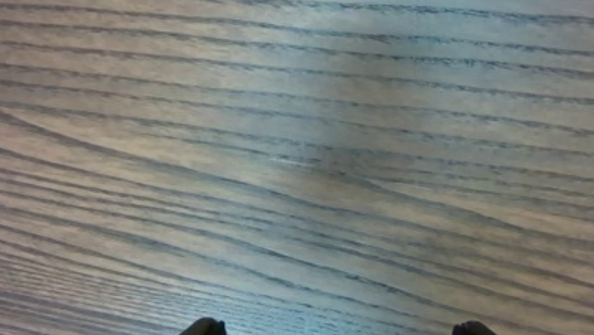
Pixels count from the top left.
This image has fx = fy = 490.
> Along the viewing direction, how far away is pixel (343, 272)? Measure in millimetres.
178 millimeters
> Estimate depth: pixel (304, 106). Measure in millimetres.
169 millimeters
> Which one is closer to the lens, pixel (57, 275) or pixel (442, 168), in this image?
Pixel (442, 168)
